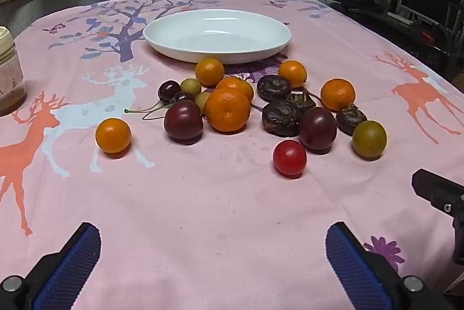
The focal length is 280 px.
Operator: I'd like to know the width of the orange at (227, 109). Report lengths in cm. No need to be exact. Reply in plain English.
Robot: Edge to edge, the orange at (227, 109) spans 4 centimeters.
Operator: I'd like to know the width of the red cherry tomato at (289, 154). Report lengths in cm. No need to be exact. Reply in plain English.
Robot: Edge to edge, the red cherry tomato at (289, 154) spans 3 centimeters.
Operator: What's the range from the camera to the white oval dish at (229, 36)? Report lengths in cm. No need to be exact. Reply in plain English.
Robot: Seen from the camera, the white oval dish at (229, 36) lies at a depth of 49 centimeters.
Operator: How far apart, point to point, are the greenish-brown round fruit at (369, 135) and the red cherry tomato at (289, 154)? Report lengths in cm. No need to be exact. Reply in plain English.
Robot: The red cherry tomato at (289, 154) lies at a distance from the greenish-brown round fruit at (369, 135) of about 9 centimeters.
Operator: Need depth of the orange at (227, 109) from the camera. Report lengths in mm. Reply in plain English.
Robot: The depth of the orange at (227, 109) is 266 millimeters.
